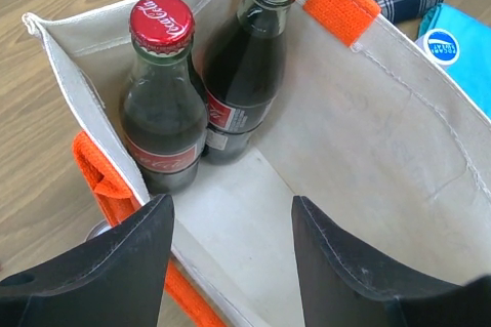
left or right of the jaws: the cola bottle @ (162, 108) left
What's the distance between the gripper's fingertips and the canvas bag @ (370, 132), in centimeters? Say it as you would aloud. nineteen centimetres
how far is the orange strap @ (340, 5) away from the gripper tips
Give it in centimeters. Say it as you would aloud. fifteen centimetres
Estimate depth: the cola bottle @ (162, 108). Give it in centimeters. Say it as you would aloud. twenty-three centimetres
